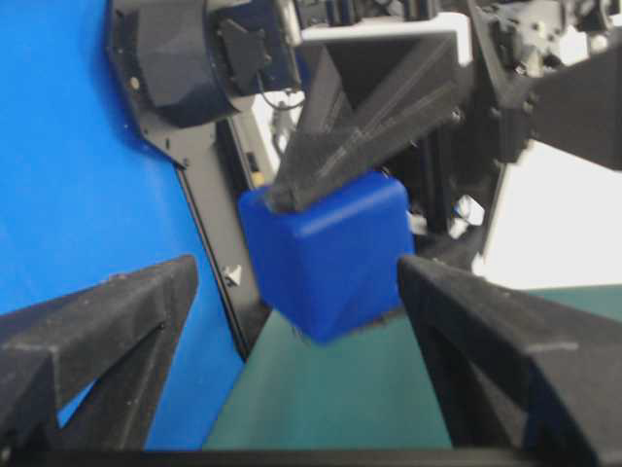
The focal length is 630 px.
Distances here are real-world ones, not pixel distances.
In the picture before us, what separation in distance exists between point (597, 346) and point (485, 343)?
2.3cm

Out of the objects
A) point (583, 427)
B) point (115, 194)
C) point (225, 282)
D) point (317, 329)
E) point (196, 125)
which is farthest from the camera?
point (225, 282)

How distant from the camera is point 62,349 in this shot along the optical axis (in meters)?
0.09

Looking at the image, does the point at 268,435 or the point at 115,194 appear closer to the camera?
the point at 115,194

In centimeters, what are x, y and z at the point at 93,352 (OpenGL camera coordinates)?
(-3.3, -1.7, -9.7)

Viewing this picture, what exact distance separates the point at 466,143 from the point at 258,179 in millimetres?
856

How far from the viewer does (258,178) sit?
1113 millimetres

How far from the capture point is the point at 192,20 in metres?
0.59

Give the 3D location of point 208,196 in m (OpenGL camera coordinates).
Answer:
(-0.117, 0.055, -0.750)

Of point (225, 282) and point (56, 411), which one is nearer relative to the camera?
point (56, 411)

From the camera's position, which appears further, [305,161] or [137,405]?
[305,161]

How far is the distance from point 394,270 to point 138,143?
0.48 metres

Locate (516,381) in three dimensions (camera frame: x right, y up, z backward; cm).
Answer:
(3.5, -2.3, -10.6)

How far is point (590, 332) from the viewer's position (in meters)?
0.10

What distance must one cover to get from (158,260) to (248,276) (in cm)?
21.2

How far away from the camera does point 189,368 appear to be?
669mm

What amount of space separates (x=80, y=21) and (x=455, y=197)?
1.385ft

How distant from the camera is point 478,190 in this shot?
0.28m

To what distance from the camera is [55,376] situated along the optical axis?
0.278 feet

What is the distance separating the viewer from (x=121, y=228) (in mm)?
581

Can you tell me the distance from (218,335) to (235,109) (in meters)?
0.26

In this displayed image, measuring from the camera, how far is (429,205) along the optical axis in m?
0.26

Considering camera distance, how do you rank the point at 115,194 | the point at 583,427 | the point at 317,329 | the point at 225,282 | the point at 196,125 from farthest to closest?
the point at 225,282, the point at 196,125, the point at 115,194, the point at 317,329, the point at 583,427
